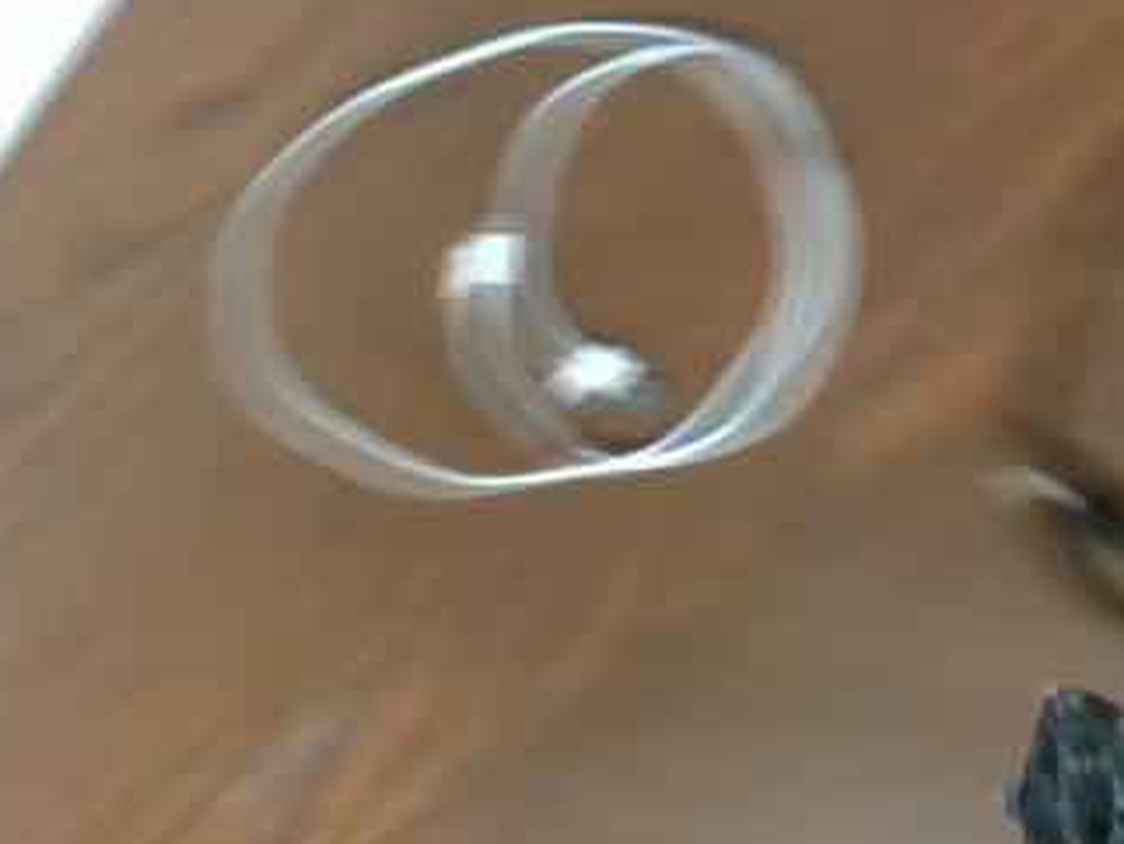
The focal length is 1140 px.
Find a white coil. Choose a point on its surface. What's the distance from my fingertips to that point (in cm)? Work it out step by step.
Where the fingertips would meet: at (456, 836), depth: about 9.5 cm
White coil: at (533, 372), depth: about 39.0 cm
Forward = object depth - fingertip depth = 39.0 - 9.5 = 29.5 cm
Right of the fingertips: about 2.6 cm
Down from the fingertips: about -5.1 cm
Distance = sqrt(forward^2 + right^2 + down^2) = sqrt(29.5^2 + 2.6^2 + (-5.1)^2) = 30.1 cm
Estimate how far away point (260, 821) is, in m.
0.45
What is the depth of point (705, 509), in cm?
35.7
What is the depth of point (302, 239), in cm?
44.4
